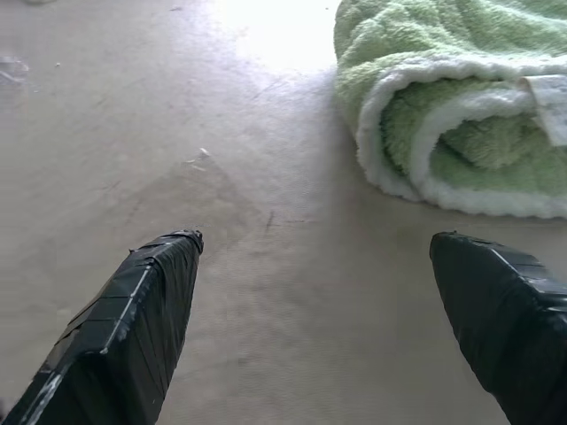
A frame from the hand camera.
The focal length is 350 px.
The distance from the camera to the white tag at column 547, row 95 is 0.102 m.
Measured in 3D, the distance from point column 275, row 334 to the white tag at column 547, row 95 is 0.106 m.
Point column 185, row 235 sits 0.094 m from the camera.
The depth at point column 275, row 334 is 0.102 m.
Between point column 312, row 141 and point column 59, row 320, the one lying at greater depth is point column 312, row 141.
